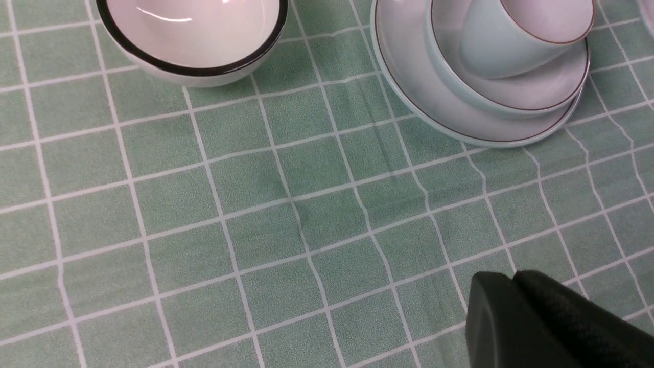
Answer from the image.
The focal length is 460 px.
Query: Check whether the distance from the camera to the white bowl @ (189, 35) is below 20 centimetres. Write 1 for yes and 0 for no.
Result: 0
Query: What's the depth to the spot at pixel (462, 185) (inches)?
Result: It's 13.6 inches away.
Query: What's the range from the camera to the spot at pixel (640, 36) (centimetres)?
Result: The spot at pixel (640, 36) sits about 43.1 centimetres away.
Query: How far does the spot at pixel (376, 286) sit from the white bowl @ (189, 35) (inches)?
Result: I'd say 8.1 inches.
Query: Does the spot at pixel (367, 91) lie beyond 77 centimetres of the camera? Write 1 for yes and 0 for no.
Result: 0
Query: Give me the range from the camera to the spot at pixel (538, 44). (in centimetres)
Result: The spot at pixel (538, 44) sits about 28.5 centimetres away.
